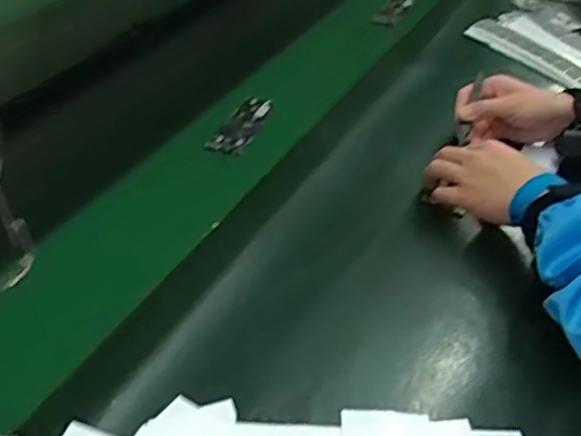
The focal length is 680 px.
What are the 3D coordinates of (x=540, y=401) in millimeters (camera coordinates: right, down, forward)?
(187, 138, 507)

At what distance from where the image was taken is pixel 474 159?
0.62 meters

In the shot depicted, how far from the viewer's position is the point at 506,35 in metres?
0.94

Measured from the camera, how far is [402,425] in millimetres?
481

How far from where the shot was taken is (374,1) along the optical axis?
1.05m

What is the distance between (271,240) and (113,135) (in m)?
0.35

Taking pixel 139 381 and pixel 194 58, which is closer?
pixel 139 381

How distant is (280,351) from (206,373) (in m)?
0.06

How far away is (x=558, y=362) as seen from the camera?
0.53 meters

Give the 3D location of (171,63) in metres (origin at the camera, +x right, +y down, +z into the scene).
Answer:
(-0.170, -0.222, 0.974)

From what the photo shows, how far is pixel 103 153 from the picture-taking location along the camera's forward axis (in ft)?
2.95

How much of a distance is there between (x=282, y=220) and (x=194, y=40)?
42.8 centimetres

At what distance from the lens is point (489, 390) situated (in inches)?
19.93

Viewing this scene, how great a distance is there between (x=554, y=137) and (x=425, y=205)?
177mm

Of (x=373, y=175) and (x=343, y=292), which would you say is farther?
(x=373, y=175)

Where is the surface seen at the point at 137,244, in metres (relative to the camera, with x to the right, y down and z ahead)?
(-0.156, 0.027, 0.695)

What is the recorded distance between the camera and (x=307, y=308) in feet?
1.88

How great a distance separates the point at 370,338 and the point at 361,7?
2.132 feet

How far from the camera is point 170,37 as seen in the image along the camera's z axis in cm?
97.5

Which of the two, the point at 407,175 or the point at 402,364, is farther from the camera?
the point at 407,175

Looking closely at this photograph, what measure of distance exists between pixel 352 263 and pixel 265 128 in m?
0.22

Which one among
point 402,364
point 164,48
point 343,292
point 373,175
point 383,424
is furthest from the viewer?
point 164,48

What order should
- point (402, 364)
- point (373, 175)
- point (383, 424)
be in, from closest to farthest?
point (383, 424) < point (402, 364) < point (373, 175)
